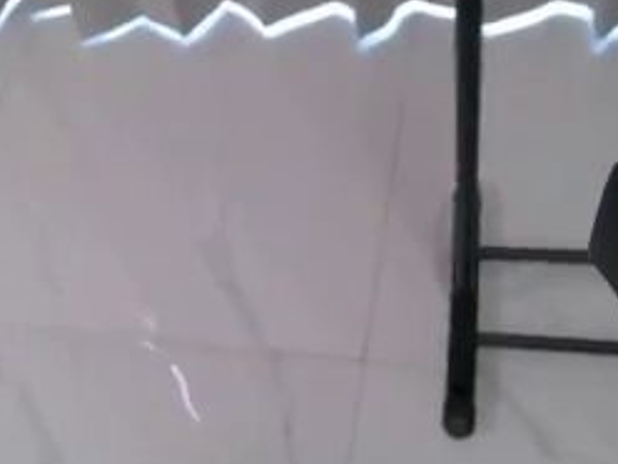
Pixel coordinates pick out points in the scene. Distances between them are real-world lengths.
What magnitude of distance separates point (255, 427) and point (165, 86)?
2.212 feet

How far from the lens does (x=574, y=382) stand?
1093 mm

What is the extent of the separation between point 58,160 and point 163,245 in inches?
11.25

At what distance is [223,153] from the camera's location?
1.371 meters

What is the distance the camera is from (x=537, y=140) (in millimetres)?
1316

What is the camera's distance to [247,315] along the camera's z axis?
3.935 ft

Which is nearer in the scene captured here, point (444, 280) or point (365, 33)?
point (444, 280)

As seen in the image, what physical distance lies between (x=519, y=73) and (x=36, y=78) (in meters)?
0.894

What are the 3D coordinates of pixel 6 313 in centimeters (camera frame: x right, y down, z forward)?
(-48.3, 13.1, 125.0)

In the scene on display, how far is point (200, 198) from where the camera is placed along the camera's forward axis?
4.351 feet

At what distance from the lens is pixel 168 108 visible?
144.0 centimetres

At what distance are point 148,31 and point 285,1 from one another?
0.908ft

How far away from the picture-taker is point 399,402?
3.616 ft

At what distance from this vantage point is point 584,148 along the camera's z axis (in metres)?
1.300

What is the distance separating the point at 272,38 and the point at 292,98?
0.156 metres

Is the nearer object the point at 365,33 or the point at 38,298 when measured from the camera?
the point at 38,298

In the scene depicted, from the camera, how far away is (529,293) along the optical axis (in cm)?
117.2

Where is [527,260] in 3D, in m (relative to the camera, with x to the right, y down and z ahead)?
(0.313, 0.041, 1.200)

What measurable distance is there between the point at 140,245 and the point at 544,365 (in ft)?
2.069

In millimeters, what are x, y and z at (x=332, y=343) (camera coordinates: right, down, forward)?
(33, 158, 1162)

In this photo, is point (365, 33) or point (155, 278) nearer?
point (155, 278)
